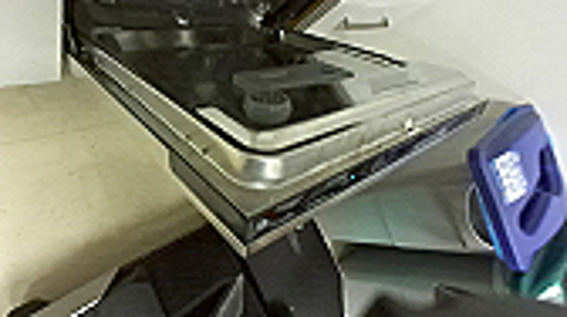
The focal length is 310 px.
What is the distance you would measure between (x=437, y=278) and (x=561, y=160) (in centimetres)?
52.5

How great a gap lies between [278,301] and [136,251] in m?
0.42

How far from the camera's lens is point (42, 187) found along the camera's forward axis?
2.447ft

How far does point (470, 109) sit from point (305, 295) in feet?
1.79

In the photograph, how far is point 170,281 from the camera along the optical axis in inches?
24.98

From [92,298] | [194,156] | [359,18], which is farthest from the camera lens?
[359,18]

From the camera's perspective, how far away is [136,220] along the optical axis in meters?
0.85

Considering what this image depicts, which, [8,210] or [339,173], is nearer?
[339,173]

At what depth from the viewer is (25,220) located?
28.23 inches

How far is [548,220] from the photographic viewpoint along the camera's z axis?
0.75 meters

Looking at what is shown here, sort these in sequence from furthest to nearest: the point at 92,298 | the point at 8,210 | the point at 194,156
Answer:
the point at 8,210
the point at 92,298
the point at 194,156

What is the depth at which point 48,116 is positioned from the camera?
77.9 cm

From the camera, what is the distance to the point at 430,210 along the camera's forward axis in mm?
809

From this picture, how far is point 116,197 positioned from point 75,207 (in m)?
0.09

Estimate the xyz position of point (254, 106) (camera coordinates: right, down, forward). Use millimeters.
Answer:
(-30, -55, 319)

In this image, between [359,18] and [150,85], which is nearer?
[150,85]

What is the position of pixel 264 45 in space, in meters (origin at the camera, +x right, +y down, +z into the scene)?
(-0.051, -0.314, 0.847)

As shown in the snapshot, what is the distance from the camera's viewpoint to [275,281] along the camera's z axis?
28.02 inches

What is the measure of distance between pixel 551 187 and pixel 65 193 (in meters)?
1.24

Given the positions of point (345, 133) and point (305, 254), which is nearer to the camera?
point (345, 133)

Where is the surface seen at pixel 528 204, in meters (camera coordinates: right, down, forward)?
(0.620, 0.115, 0.775)

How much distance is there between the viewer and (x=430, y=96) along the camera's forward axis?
18.95 inches

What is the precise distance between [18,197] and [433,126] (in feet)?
2.96
